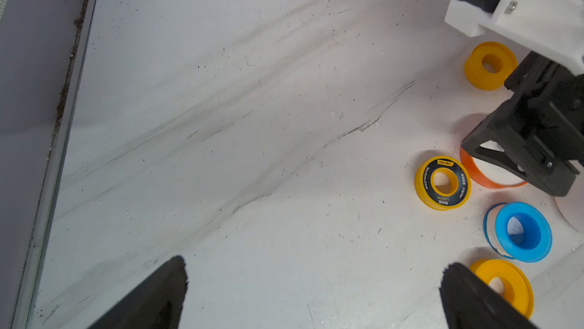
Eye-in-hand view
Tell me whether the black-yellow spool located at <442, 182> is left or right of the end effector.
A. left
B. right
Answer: B. right
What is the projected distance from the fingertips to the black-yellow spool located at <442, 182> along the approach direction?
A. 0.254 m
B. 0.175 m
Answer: B. 0.175 m
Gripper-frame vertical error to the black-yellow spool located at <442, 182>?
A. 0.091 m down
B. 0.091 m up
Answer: A. 0.091 m down
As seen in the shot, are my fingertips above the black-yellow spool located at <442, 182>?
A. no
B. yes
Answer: A. no
